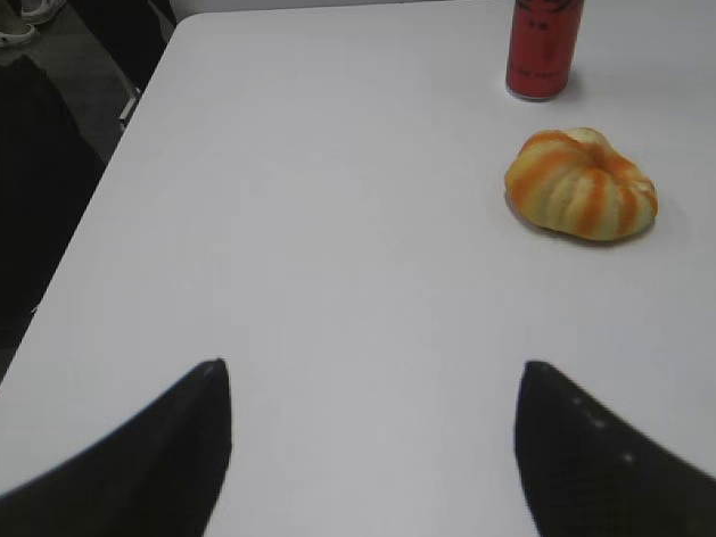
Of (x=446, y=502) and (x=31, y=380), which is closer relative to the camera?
(x=446, y=502)

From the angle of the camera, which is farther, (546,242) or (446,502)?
(546,242)

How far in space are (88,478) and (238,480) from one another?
0.846 feet

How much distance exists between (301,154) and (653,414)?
0.317 meters

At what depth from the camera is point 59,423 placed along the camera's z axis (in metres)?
0.343

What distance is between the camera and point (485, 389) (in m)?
0.336

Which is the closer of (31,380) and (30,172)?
(31,380)

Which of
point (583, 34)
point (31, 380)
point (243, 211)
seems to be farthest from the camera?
point (583, 34)

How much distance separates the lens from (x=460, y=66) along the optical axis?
52.2 cm

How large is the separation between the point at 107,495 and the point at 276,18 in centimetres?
60.7

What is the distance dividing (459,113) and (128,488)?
0.455 m

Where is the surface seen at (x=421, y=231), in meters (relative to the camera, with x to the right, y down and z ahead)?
(0.047, -0.027, 0.410)

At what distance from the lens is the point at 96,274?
40.8cm

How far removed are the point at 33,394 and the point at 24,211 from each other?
0.948ft

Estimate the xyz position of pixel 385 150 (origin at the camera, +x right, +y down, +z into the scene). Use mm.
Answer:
(23, -98, 463)

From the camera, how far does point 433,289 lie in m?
0.380

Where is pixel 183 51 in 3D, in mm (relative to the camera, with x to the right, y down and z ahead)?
(-180, -224, 576)

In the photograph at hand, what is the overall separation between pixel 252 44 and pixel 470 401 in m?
0.429

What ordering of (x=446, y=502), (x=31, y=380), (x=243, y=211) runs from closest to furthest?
(x=446, y=502) < (x=31, y=380) < (x=243, y=211)

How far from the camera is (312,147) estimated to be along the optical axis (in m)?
0.473

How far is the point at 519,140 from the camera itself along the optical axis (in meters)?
0.457

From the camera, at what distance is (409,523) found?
0.974ft

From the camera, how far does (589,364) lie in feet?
1.118
